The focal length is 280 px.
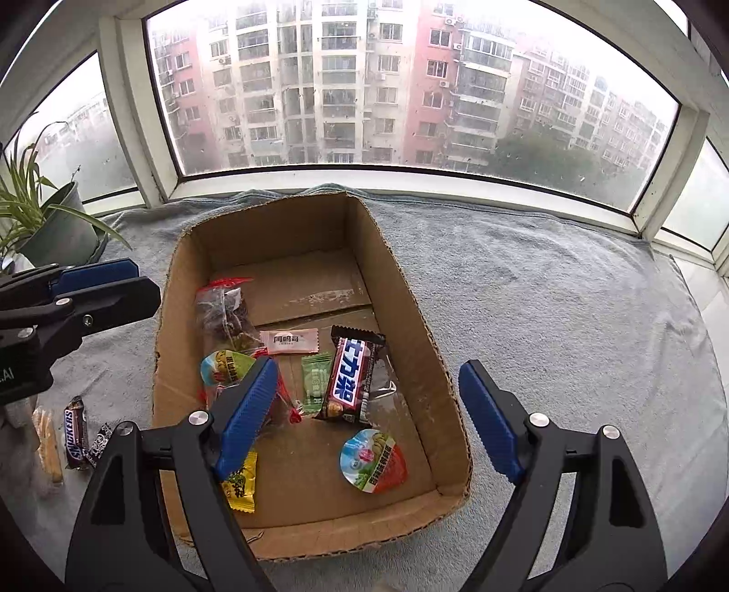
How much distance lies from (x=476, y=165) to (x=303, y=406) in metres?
0.363

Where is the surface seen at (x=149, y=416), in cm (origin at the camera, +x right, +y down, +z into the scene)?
(-18.4, 10.9, 16.6)

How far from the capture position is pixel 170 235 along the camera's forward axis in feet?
0.988

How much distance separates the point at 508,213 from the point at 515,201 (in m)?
0.026

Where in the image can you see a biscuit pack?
(48, 445)

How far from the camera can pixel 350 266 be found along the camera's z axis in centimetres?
26.7

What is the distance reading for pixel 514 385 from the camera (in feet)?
0.655

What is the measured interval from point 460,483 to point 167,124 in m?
0.503

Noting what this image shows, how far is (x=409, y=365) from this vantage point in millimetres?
183

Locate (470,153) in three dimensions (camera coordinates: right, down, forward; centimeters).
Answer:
(14.2, -18.3, 33.3)

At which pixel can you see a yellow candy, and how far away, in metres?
(240, 482), 0.135 metres

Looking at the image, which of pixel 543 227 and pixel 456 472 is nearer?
pixel 456 472

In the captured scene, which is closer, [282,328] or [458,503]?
[458,503]

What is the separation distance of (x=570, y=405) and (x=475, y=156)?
0.324m

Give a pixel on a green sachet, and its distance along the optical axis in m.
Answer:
[314, 381], 0.195 m

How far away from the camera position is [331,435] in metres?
0.172

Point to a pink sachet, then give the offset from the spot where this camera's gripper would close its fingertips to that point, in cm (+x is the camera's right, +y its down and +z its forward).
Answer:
[288, 340], offset (-6.3, 0.6, 8.7)

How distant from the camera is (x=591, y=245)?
0.320m

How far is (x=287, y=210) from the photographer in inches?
9.58

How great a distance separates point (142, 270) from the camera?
10.38 inches

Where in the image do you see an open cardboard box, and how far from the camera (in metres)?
[406, 294], 0.181 metres

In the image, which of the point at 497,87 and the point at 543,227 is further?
the point at 543,227

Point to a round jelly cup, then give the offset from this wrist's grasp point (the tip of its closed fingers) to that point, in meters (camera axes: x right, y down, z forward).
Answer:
[373, 460], offset (0.003, 0.065, 0.014)
